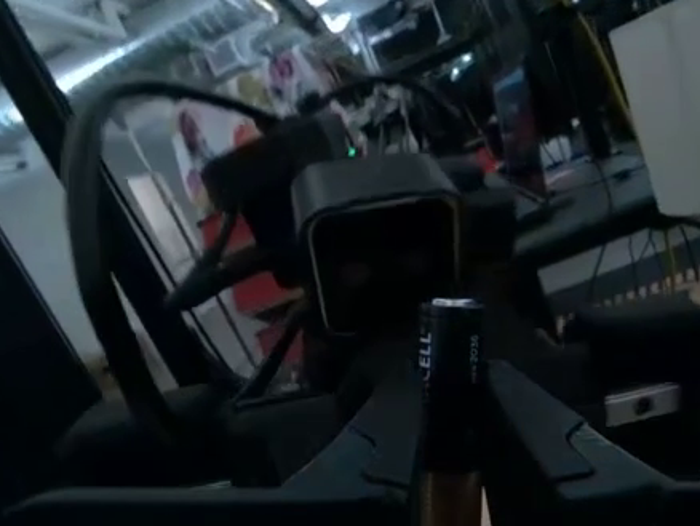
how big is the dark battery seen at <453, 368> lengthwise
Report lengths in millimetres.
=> roughly 31 mm
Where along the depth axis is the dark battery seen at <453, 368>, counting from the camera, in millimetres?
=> roughly 94 mm
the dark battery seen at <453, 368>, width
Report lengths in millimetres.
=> roughly 10 mm
